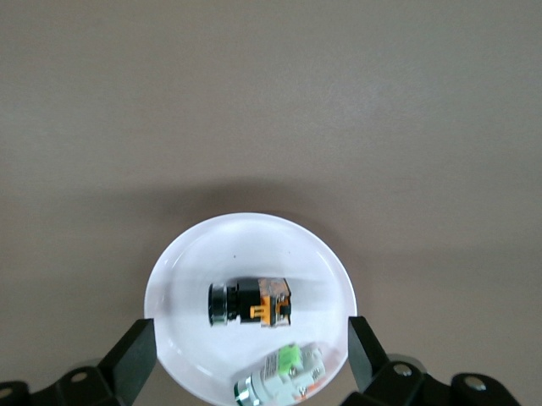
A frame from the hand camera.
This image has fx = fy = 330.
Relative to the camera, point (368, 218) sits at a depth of 28 cm.
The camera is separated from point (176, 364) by 30 cm.
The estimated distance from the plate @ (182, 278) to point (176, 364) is 8 cm.
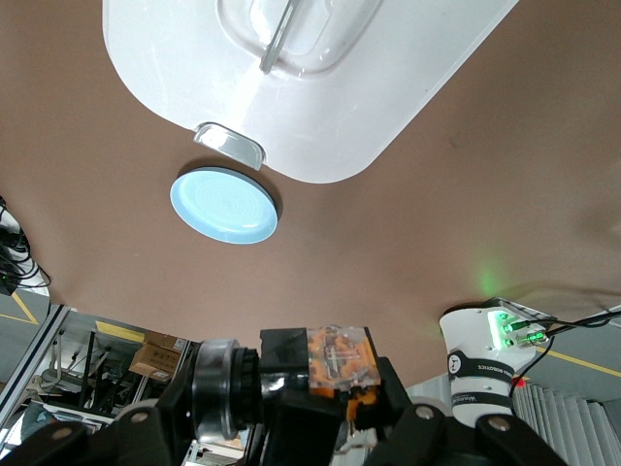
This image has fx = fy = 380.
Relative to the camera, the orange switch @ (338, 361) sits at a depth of 13 cm.
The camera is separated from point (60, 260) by 95 cm.
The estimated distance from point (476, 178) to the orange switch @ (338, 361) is 47 cm.
